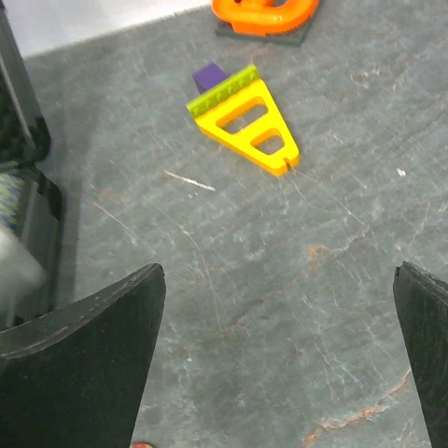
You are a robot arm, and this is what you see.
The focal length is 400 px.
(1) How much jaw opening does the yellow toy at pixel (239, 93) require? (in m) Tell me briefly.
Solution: Approximately 0.075 metres.
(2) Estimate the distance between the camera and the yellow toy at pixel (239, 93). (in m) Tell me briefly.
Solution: Roughly 0.483 metres.
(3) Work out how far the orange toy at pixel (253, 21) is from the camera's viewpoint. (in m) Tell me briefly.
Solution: Around 0.528 metres.
